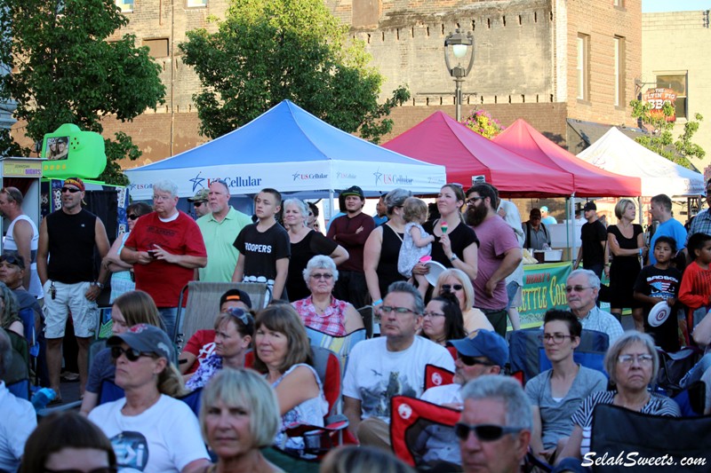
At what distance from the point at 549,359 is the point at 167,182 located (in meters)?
4.16

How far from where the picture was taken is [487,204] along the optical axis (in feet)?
29.7

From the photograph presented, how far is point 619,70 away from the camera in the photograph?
38719mm

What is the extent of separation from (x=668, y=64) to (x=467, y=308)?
38574 millimetres

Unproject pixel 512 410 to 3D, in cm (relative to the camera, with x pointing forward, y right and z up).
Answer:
(361, 58, -65)

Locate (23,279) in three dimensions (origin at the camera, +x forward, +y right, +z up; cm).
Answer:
(961, -328, -42)

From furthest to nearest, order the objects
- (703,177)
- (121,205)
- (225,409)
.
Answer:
1. (703,177)
2. (121,205)
3. (225,409)

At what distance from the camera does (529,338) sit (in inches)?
274

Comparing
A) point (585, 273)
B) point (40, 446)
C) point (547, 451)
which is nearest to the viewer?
point (40, 446)

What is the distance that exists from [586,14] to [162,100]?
73.2 feet

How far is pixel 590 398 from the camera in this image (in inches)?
205

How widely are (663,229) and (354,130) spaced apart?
1612cm

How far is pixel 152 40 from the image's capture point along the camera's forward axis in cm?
4197

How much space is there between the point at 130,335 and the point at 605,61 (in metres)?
35.5

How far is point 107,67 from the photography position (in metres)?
17.4

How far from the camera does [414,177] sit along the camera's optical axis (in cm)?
1372

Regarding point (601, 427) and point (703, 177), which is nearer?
point (601, 427)

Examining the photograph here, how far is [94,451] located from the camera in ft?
10.5

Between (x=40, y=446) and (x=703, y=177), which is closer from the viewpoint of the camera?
(x=40, y=446)

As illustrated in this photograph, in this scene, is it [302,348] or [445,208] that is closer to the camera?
[302,348]

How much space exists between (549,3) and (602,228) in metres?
22.4

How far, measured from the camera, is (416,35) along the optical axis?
37.5 metres

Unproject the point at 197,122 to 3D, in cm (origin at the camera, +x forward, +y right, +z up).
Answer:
(3872, -629, 453)
